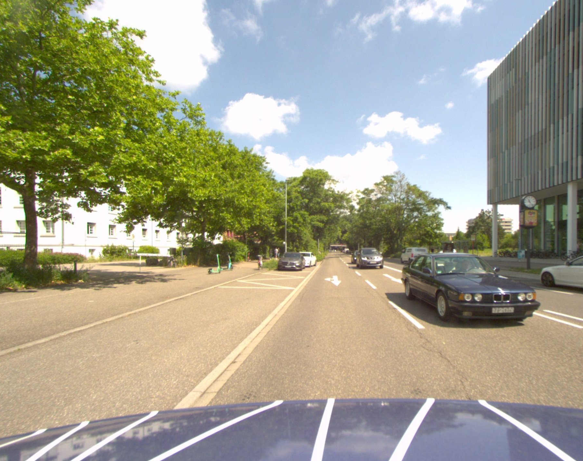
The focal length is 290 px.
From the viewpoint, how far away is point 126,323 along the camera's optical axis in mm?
7124

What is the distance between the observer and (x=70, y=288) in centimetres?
1226

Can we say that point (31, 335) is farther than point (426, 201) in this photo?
No

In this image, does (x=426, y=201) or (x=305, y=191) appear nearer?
(x=305, y=191)

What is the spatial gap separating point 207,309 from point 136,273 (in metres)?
12.1

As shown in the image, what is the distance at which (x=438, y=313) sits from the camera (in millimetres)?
5827

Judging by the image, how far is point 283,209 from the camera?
105 ft

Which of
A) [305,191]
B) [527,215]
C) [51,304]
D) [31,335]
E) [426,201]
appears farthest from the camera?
[426,201]

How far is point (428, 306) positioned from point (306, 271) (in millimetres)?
16511

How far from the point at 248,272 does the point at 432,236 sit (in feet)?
187

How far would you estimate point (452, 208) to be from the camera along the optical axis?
161ft

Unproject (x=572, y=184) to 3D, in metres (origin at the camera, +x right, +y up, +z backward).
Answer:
(28.82, 4.81, -26.80)

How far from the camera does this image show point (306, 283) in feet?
49.7

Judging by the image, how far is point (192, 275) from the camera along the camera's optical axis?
18.2 metres

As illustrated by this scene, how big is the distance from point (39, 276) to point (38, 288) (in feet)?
2.07

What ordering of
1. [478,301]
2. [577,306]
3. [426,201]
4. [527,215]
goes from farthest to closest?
1. [426,201]
2. [527,215]
3. [577,306]
4. [478,301]

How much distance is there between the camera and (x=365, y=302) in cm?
906

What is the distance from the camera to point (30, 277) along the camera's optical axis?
452 inches

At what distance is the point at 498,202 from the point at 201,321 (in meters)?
47.0

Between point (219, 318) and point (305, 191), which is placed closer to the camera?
point (219, 318)

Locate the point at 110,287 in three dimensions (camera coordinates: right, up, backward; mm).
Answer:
(-6942, -2304, -12546)

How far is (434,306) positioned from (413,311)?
135 centimetres

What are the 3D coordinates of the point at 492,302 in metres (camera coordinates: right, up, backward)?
(4.06, -1.43, -5.33)
